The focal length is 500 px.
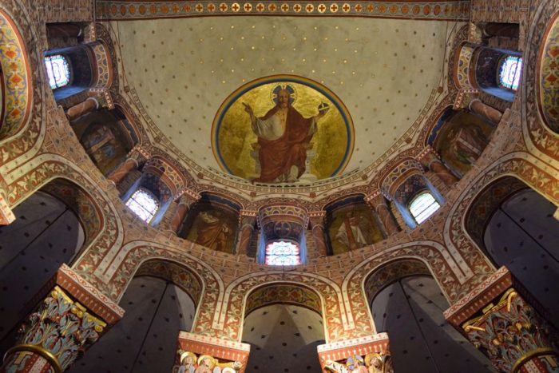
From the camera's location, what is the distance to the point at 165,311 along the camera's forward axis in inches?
539

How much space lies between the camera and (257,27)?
18.9 metres

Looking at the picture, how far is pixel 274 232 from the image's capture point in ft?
53.2

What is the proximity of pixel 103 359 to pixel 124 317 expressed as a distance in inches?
48.2

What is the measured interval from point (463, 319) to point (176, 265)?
23.0 feet

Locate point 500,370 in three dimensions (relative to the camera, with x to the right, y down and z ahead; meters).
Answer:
(4.04, 3.36, 9.23)

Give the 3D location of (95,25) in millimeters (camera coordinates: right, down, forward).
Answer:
(-5470, -4770, 14984)

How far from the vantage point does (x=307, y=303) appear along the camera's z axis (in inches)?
507

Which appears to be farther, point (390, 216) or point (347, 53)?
point (347, 53)

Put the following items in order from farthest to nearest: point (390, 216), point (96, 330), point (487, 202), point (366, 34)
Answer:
point (366, 34) → point (390, 216) → point (487, 202) → point (96, 330)

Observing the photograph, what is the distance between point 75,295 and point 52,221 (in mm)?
3688

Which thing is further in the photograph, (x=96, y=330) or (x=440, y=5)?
(x=440, y=5)

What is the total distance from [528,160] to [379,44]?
895cm

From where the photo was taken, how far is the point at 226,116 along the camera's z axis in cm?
1977

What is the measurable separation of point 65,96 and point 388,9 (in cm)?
1086

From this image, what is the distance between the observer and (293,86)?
20.1m

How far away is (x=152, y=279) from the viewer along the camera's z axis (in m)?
13.4

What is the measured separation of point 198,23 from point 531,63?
1154cm

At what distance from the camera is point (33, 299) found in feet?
34.3

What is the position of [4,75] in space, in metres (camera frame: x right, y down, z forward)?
(-5.71, -2.30, 10.47)

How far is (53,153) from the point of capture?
12.2 meters

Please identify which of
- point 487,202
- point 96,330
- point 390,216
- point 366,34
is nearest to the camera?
point 96,330

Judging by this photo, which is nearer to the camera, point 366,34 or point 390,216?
point 390,216
